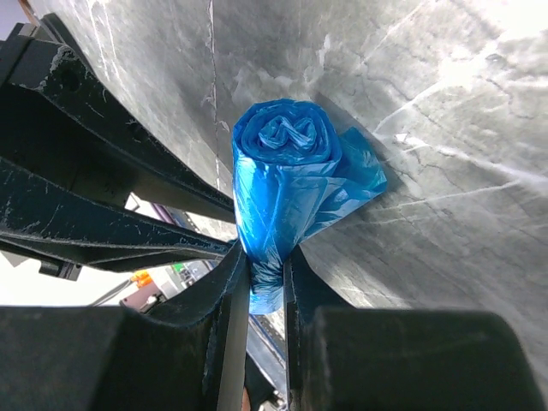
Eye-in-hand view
depth at the surface at (364, 165):
0.09 metres.
the surface at (364, 165) distance from the surface at (221, 116):
0.10 metres.
the surface at (481, 94) compared to the surface at (223, 219), nearer:
The surface at (481, 94).
range offset the surface at (221, 116) behind the surface at (449, 64):
0.10 metres.
the surface at (288, 57) / the surface at (449, 64) distance:
0.05 metres.
